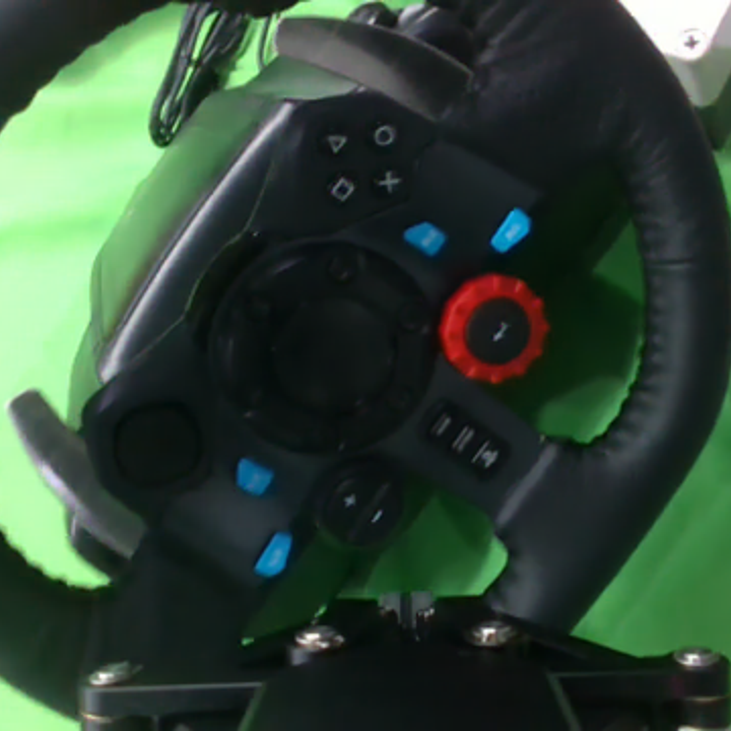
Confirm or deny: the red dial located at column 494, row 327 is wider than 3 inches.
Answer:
No.
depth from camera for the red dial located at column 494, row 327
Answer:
11.9 inches.
